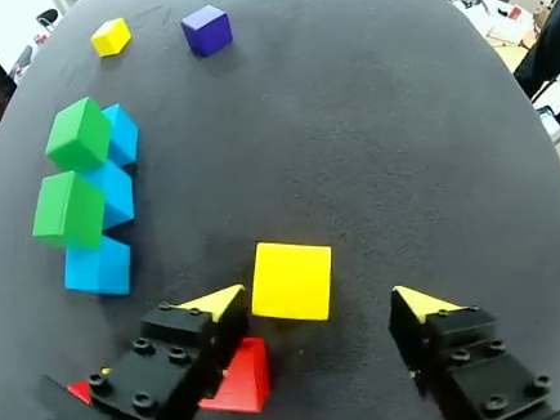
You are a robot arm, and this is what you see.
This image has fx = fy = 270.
- If a cloth were dragged sideways across the view toward the left, which would be the final one it met, the yellow cube seen at 292,273 or the blue cube seen at 122,128?
[a] the blue cube
[b] the yellow cube
- [a] the blue cube
- If the wrist rolled 180 degrees so the camera is upside down, would the yellow cube seen at 292,273 show up to the right or left of the blue cube seen at 122,128?
[a] right
[b] left
- [b] left
